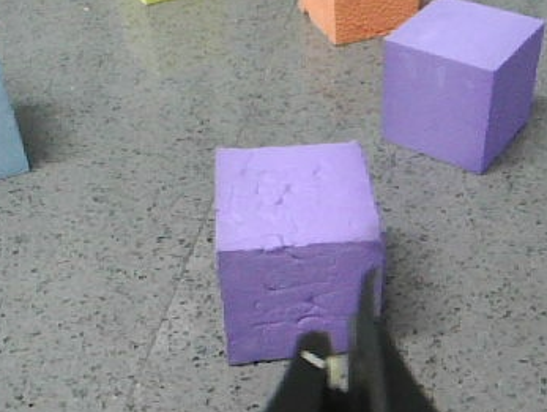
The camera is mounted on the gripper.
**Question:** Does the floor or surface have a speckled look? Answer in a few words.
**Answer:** Yes, it's speckled grey.

**Question:** the point at (178, 142) further than 7 inches from cam
True or false?
**Answer:** true

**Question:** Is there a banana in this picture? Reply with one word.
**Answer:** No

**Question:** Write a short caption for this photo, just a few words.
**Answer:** Colourful blocks on a speckled surface

**Question:** How much distance separates the camera from the purple foam cube at pixel (297, 247), in inches?
**Answer:** 10.5

